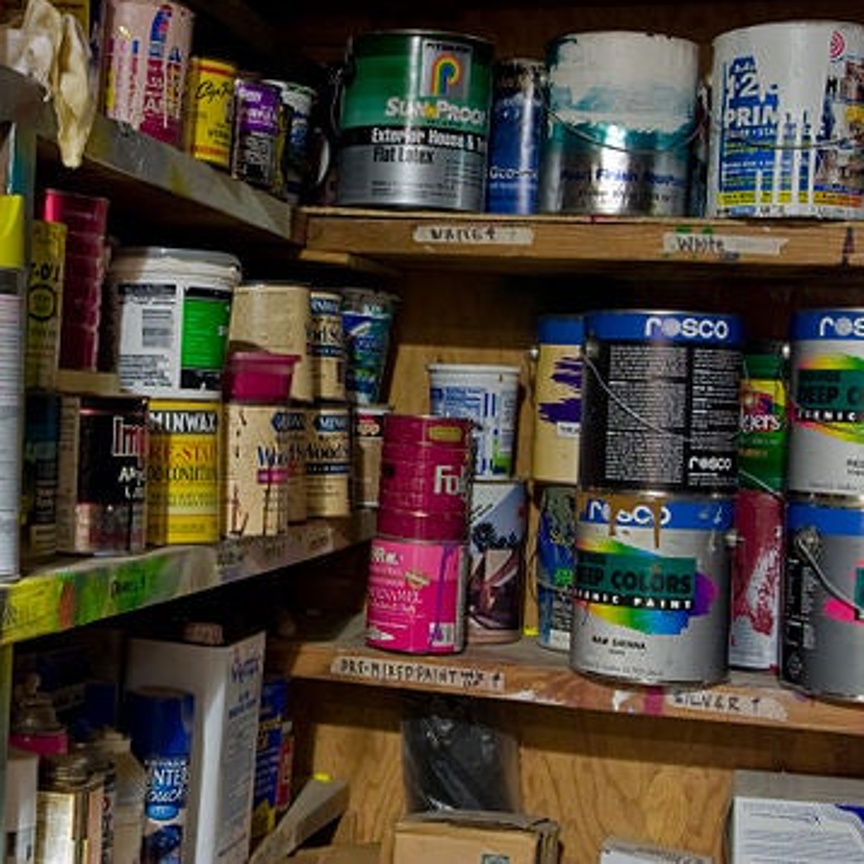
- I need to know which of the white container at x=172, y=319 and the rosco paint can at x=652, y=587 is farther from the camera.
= rosco paint can
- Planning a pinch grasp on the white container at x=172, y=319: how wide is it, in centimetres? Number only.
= 11.0
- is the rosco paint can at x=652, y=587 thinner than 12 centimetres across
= No.
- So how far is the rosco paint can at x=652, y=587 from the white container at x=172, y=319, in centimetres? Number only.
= 57.1
